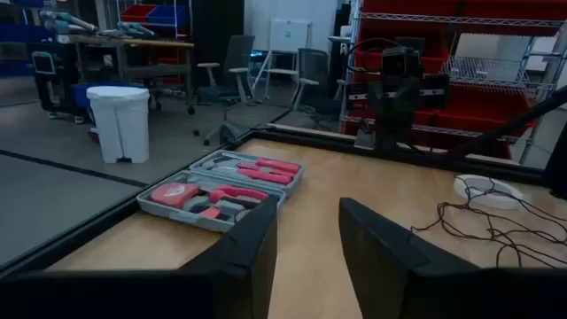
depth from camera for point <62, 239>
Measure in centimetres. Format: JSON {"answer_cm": 34}
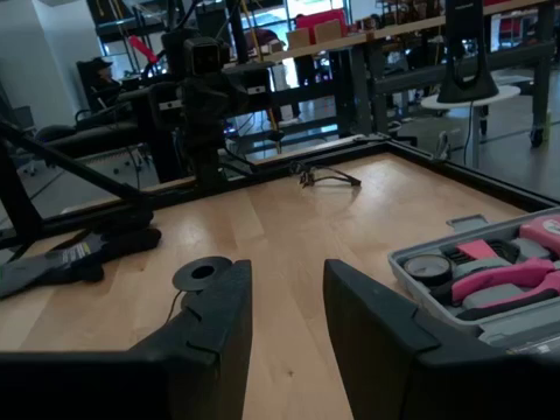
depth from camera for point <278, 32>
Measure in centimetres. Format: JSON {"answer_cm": 239}
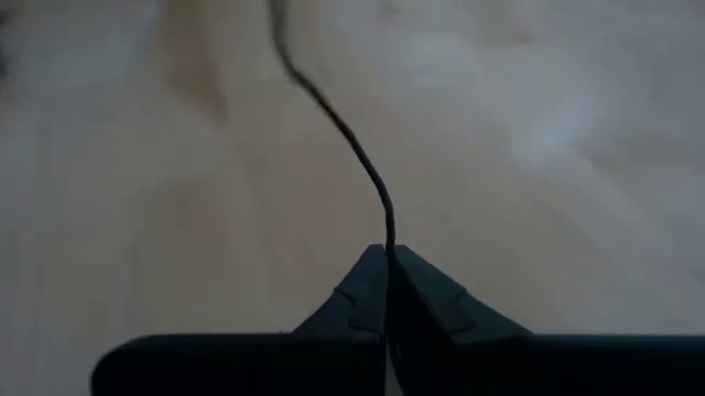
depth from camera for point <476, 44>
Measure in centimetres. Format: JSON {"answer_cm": 19}
